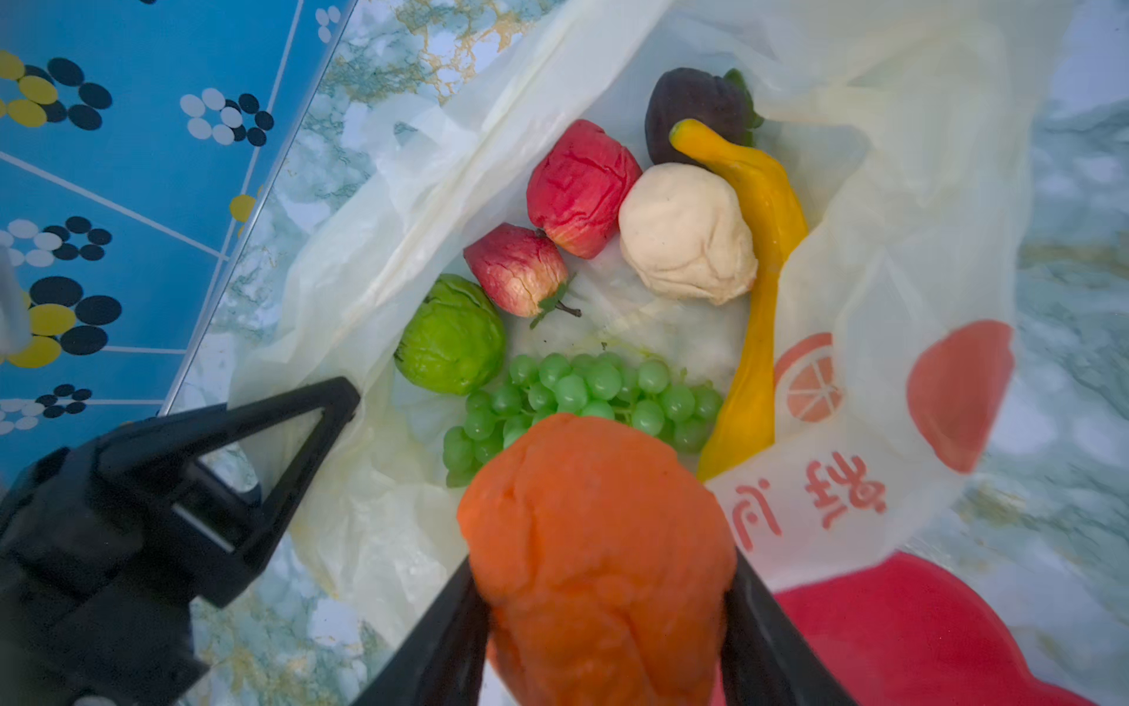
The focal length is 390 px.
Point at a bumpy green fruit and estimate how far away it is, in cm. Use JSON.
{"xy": [451, 336], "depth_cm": 23.3}
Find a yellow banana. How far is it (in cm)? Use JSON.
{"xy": [757, 305], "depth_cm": 21.4}
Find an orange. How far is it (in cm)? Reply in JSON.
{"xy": [599, 537], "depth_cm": 7.6}
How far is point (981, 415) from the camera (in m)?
0.127
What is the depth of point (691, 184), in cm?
19.9
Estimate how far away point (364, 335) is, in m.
0.179
